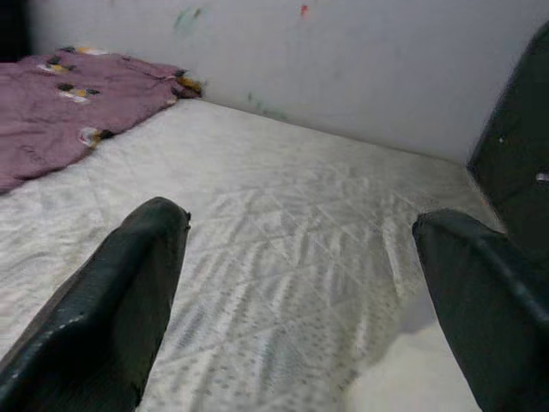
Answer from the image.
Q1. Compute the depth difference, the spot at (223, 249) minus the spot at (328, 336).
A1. 12.3 cm

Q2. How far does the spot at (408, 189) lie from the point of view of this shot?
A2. 98.1 cm

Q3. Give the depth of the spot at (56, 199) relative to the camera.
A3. 69.8 cm

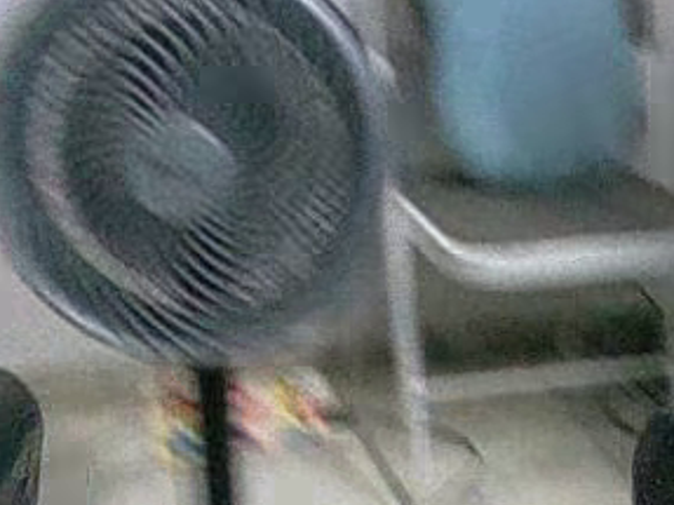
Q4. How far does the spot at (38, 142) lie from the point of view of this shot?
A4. 59.1 cm

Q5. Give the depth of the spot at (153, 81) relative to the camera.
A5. 58.2 cm

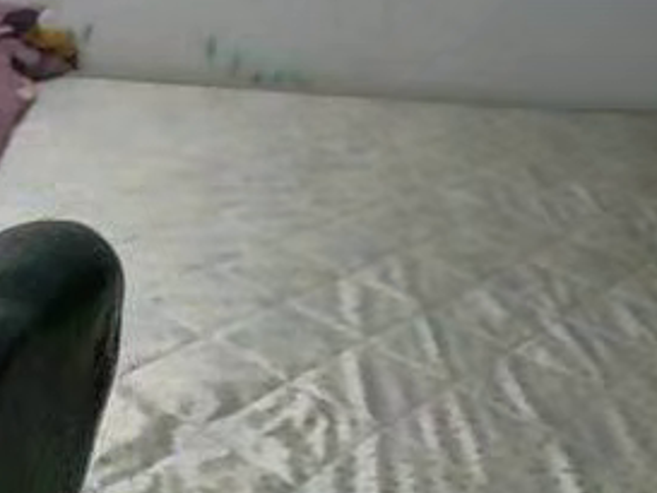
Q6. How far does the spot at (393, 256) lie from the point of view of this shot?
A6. 101.1 cm

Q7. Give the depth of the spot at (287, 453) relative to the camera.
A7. 71.2 cm

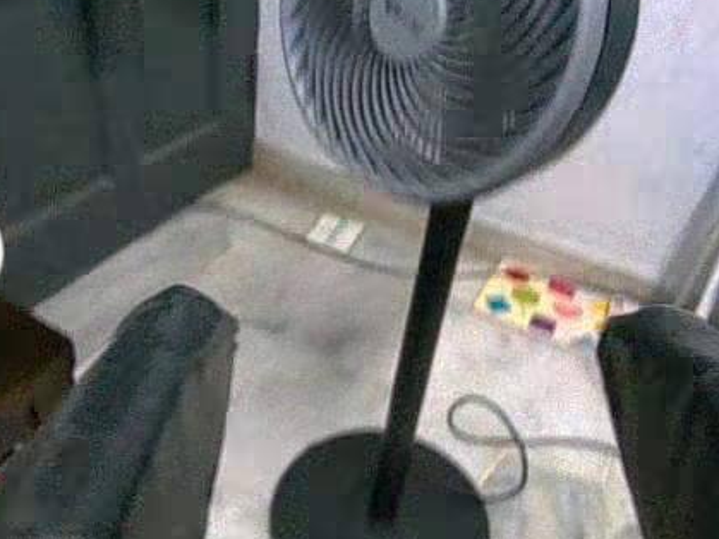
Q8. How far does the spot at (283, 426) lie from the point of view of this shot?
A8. 102.1 cm

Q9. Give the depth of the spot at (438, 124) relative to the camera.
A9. 50.0 cm

